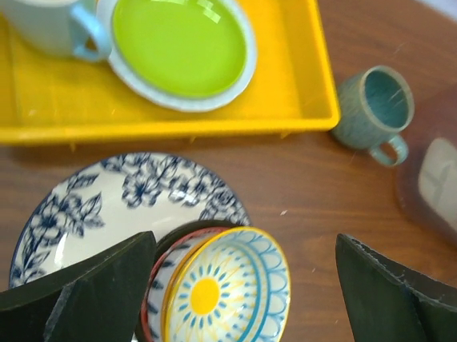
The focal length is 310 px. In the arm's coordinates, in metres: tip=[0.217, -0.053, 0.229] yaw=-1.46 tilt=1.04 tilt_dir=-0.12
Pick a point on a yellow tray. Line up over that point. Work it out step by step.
Yellow tray: pixel (56, 101)
Spot straight below the gripper: (200, 237)
Error right in the picture ≈ -0.131 m
Error up in the picture ≈ 0.141 m
Picture right, in the arm's axes = (cos(yaw), sin(yaw)) = (cos(-1.46), sin(-1.46)) = (0.111, -0.994)
Picture up, in the arm's axes = (-sin(yaw), cos(yaw)) = (0.994, 0.111)
Move = error right · picture right + error up · picture up = -0.131 · (0.111, -0.994) + 0.141 · (0.994, 0.111) = (0.126, 0.146) m
New position = tip + move = (0.217, -0.053) + (0.126, 0.146) = (0.343, 0.093) m
Length of the move = √(0.126² + 0.146²) = 0.193 m
Already lined up (within 0.02 m)? 0.193 ≥ 0.02, so no
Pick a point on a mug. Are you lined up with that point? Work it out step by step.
Mug: pixel (376, 97)
Spot straight below the gripper: (200, 237)
Error right in the picture ≈ 0.281 m
Error up in the picture ≈ 0.210 m
Picture right, in the arm's axes = (cos(yaw), sin(yaw)) = (cos(-1.46), sin(-1.46)) = (0.111, -0.994)
Picture up, in the arm's axes = (-sin(yaw), cos(yaw)) = (0.994, 0.111)
Move = error right · picture right + error up · picture up = 0.281 · (0.111, -0.994) + 0.210 · (0.994, 0.111) = (0.240, -0.256) m
New position = tip + move = (0.217, -0.053) + (0.240, -0.256) = (0.457, -0.309) m
Length of the move = √(0.240² + (-0.256)²) = 0.351 m
Lined up (within 0.02 m)? 0.351 ≥ 0.02, so no
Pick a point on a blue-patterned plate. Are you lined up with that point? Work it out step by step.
Blue-patterned plate: pixel (126, 194)
Spot straight below the gripper: (200, 237)
Error right in the picture ≈ -0.055 m
Error up in the picture ≈ 0.040 m
Picture right, in the arm's axes = (cos(yaw), sin(yaw)) = (cos(-1.46), sin(-1.46)) = (0.111, -0.994)
Picture up, in the arm's axes = (-sin(yaw), cos(yaw)) = (0.994, 0.111)
Move = error right · picture right + error up · picture up = -0.055 · (0.111, -0.994) + 0.040 · (0.994, 0.111) = (0.034, 0.059) m
New position = tip + move = (0.217, -0.053) + (0.034, 0.059) = (0.251, 0.006) m
Length of the move = √(0.034² + 0.059²) = 0.068 m
Lined up (within 0.02 m)? 0.068 ≥ 0.02, so no
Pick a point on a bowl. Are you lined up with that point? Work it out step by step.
Bowl: pixel (226, 314)
Spot straight below the gripper: (200, 237)
Error right in the picture ≈ 0.035 m
Error up in the picture ≈ -0.068 m
Picture right, in the arm's axes = (cos(yaw), sin(yaw)) = (cos(-1.46), sin(-1.46)) = (0.111, -0.994)
Picture up, in the arm's axes = (-sin(yaw), cos(yaw)) = (0.994, 0.111)
Move = error right · picture right + error up · picture up = 0.035 · (0.111, -0.994) + (-0.068) · (0.994, 0.111) = (-0.064, -0.042) m
New position = tip + move = (0.217, -0.053) + (-0.064, -0.042) = (0.153, -0.095) m
Length of the move = √((-0.064)² + (-0.042)²) = 0.077 m
Lined up (within 0.02 m)? 0.077 ≥ 0.02, so no
